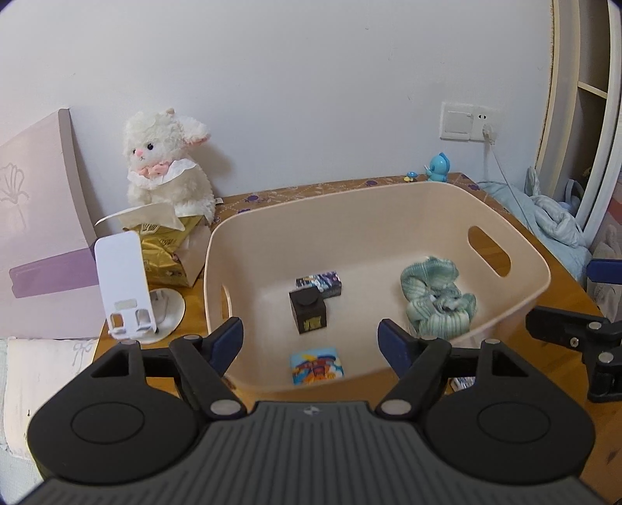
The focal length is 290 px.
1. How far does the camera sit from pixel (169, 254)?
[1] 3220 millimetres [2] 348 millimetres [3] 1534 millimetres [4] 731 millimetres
2
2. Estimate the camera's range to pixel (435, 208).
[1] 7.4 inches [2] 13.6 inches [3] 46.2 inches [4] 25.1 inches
2
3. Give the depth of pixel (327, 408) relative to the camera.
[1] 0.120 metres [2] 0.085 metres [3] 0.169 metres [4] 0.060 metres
4
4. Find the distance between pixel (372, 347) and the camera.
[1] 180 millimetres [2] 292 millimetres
2
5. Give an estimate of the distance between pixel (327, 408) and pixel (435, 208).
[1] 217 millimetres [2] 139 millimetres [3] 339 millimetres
3
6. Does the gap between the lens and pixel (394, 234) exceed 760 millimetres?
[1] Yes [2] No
2
